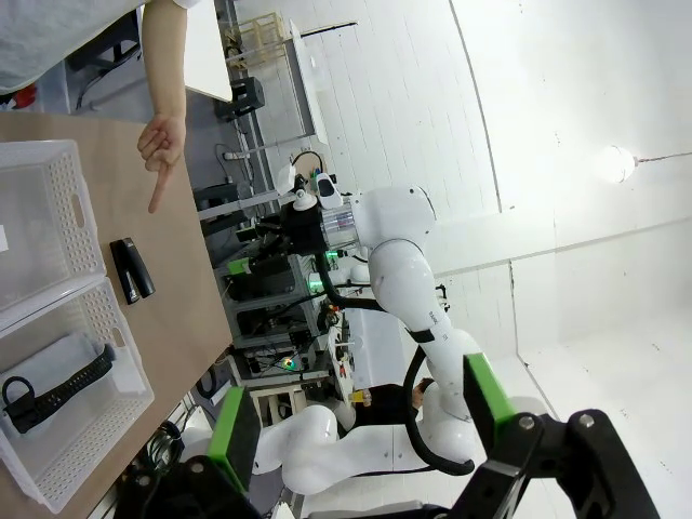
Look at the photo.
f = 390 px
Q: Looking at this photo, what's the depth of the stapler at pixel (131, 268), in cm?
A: About 63.1 centimeters
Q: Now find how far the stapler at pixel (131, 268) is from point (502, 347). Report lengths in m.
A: About 4.617 meters
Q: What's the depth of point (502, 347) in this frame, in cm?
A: About 451.8 centimeters
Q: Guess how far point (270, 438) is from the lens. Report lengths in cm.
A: About 84.9 centimeters
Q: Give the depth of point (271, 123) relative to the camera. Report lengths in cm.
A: About 408.1 centimeters
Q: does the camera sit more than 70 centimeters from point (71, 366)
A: No
